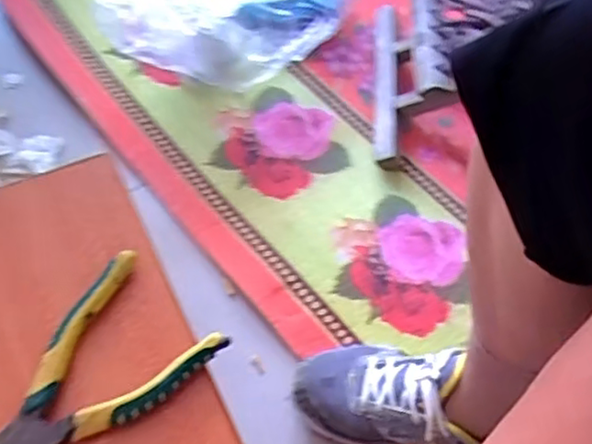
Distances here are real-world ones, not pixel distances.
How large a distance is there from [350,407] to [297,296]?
14.8 centimetres

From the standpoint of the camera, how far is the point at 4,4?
88.9 centimetres

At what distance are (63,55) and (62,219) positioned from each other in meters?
0.424

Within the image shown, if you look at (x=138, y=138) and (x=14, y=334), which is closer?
(x=14, y=334)

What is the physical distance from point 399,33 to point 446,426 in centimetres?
56.4

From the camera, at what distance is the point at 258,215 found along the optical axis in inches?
30.88

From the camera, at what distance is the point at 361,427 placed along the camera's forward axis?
2.068ft

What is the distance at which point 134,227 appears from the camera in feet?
1.643

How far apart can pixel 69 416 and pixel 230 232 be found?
1.213ft

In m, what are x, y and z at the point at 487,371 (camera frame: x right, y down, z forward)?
(0.154, 0.120, 0.546)

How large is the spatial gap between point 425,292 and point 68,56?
53.7 centimetres

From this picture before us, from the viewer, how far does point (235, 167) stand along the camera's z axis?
81.5 cm

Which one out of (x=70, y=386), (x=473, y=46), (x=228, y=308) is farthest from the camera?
(x=228, y=308)

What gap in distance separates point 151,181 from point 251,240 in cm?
14.4

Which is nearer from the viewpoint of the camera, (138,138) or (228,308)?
(228,308)

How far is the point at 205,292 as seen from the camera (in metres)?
0.724

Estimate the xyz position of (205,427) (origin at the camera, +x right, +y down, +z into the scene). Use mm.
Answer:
(-60, 135, 436)

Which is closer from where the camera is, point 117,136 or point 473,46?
point 473,46

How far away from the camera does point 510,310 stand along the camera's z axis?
1.533 feet

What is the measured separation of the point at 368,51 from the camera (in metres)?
0.933

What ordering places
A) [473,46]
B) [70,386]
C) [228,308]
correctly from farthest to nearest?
[228,308]
[70,386]
[473,46]

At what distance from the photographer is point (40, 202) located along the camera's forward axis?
0.513m

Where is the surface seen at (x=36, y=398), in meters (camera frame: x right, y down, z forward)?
(-0.167, 0.114, 0.422)
